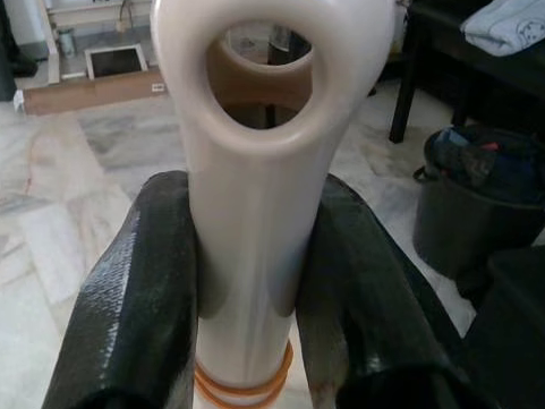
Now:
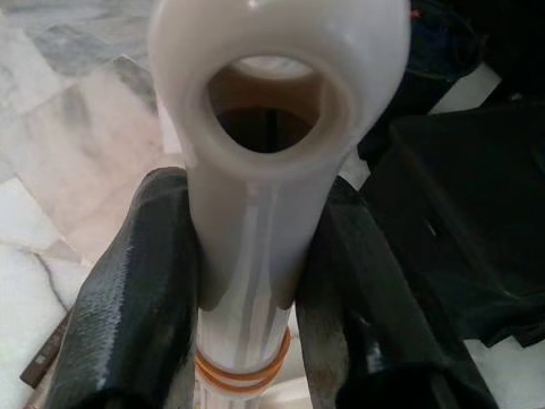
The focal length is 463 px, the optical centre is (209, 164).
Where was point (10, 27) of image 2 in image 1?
[109, 184]
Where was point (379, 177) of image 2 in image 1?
[486, 318]
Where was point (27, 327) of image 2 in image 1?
out of view
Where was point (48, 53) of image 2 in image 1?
hidden
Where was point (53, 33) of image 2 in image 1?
hidden
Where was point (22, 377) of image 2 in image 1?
out of view
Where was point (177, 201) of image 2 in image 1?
on the gripper
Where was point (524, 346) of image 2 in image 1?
out of view
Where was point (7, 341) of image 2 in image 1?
out of view
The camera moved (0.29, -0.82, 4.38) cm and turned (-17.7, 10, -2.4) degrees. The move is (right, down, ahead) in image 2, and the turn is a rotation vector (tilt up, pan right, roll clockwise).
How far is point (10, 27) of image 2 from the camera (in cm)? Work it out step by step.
Same point in image 1: (109, 184)
Lens distortion: small
With the camera's turn undone = (109, 184) rotated by (17.7, -10, 2.4) degrees = (16, 28)
Shift in x = 16 − 10 = 6 px, too small to triangulate
Depth ≈ 116.4 cm
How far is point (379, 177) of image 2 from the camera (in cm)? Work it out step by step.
Same point in image 1: (486, 318)
Lens distortion: small
With the camera's turn undone = (486, 318) rotated by (17.7, -10, 2.4) degrees = (372, 172)
Shift in x = 372 − 379 = -7 px, too small to triangulate
Depth ≈ 90.3 cm
